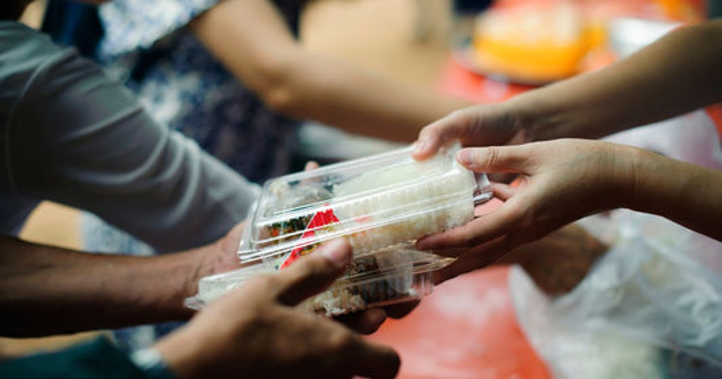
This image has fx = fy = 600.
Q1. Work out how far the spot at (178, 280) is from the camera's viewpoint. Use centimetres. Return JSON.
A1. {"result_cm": 43.9}

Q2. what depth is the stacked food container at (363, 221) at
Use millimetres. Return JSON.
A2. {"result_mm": 361}

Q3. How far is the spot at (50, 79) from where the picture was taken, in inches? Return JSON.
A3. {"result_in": 16.1}

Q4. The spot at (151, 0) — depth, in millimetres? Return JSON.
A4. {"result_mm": 532}

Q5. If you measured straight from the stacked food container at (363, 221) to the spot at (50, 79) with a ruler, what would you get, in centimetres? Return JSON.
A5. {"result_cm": 23.9}

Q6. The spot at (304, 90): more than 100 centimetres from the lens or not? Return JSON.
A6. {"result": false}

